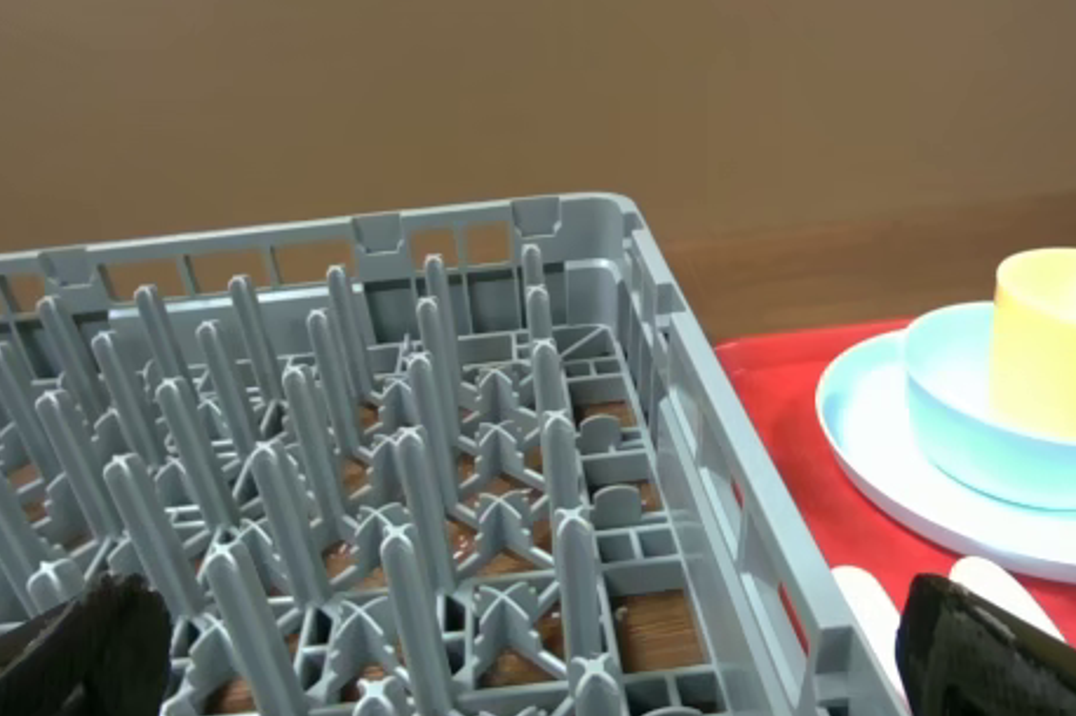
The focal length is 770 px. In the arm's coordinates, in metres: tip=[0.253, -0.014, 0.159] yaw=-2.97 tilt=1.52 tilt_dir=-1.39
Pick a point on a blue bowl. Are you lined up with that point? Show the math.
Blue bowl: pixel (1063, 458)
Going straight down, the gripper lands: below the picture
Offset right in the picture ≈ 0.202 m
Offset up in the picture ≈ 0.178 m
Picture right, in the arm's axes = (cos(yaw), sin(yaw)) = (cos(-2.97), sin(-2.97)) = (-0.985, -0.171)
Picture up, in the arm's axes = (-sin(yaw), cos(yaw)) = (0.171, -0.985)
Move = offset right × picture right + offset up × picture up = 0.202 × (-0.985, -0.171) + 0.178 × (0.171, -0.985) = (-0.169, -0.210) m
Goal = tip + move = (0.253, -0.014) + (-0.169, -0.210) = (0.084, -0.224) m
Distance to move = √((-0.169)² + (-0.210)²) = 0.270 m
Lined up (within 0.02 m)? 0.270 ≥ 0.02, so no
